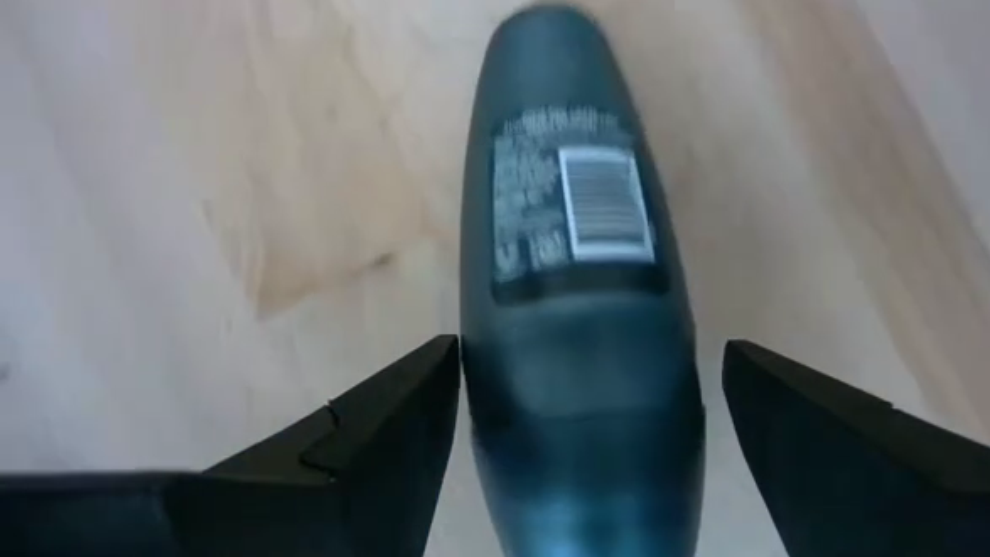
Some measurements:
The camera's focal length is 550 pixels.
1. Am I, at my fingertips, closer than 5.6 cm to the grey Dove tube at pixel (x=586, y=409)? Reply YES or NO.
YES
